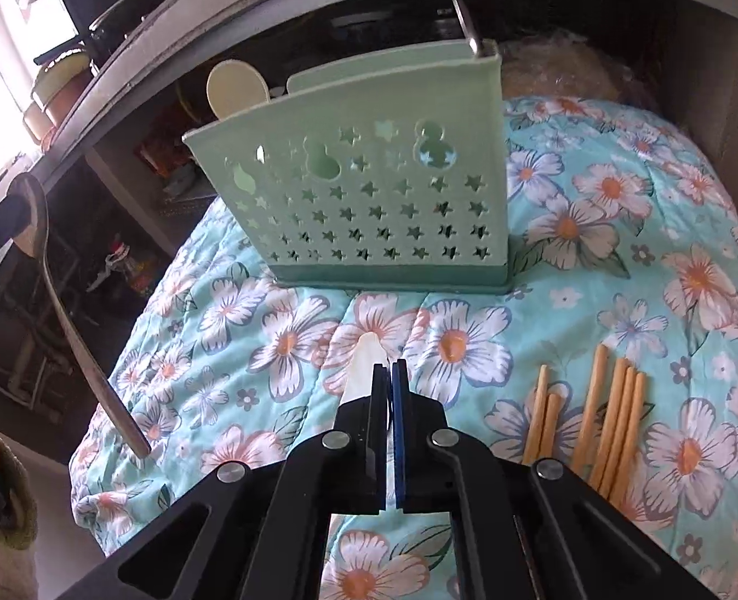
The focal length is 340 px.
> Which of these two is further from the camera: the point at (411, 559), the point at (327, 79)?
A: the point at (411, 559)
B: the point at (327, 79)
B
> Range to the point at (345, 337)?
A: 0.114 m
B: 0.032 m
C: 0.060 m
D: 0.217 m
D
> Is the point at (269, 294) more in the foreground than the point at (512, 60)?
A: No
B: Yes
B
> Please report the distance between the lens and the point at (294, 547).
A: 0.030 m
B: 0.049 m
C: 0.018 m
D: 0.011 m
B
